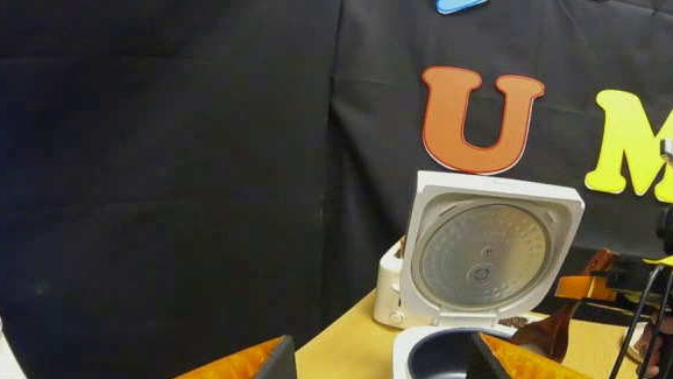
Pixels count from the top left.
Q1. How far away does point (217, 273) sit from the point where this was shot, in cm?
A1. 80.6 centimeters.

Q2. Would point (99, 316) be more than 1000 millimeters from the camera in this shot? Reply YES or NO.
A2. NO.

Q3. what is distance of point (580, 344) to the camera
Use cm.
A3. 59.4 centimeters.

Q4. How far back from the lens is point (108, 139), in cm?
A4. 57.2 centimeters.

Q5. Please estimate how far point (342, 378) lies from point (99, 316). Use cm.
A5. 49.9 centimeters.

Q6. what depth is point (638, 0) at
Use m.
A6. 0.616 meters.

